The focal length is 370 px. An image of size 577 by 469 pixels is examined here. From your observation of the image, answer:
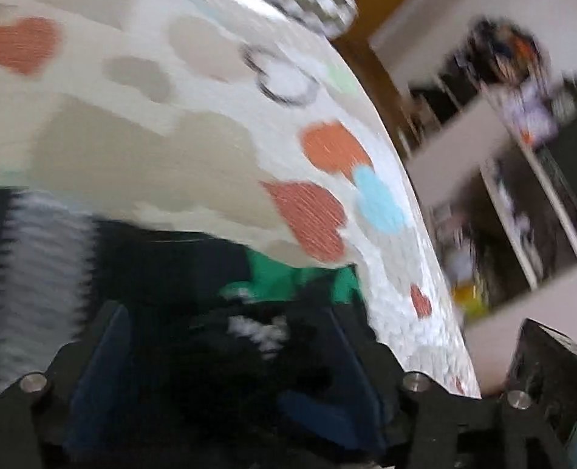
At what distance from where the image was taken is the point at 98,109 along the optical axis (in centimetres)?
24.5

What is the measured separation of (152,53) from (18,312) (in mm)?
291

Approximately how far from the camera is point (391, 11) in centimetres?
270.9

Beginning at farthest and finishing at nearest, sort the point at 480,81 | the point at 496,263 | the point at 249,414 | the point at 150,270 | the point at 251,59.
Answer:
the point at 480,81 > the point at 496,263 > the point at 251,59 > the point at 150,270 > the point at 249,414

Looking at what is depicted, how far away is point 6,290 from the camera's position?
4.86 inches

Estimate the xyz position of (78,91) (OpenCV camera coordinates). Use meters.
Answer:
(-0.160, -0.111, 0.239)

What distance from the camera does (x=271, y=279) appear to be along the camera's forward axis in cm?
26.1

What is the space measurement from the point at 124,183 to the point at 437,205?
1711 mm

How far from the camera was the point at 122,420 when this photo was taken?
14.1 centimetres

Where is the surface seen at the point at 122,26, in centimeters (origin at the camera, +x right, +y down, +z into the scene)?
(-16.4, -21.4, 31.1)

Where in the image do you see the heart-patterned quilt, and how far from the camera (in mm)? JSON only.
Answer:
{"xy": [107, 129], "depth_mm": 242}

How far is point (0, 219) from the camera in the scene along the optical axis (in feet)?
0.426

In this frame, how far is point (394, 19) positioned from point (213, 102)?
10.346 ft

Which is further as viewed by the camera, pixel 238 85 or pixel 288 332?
pixel 238 85

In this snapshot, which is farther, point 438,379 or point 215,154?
point 438,379

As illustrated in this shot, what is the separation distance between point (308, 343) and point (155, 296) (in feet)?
0.272

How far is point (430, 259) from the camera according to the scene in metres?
0.474

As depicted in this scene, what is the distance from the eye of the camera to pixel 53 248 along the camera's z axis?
148mm
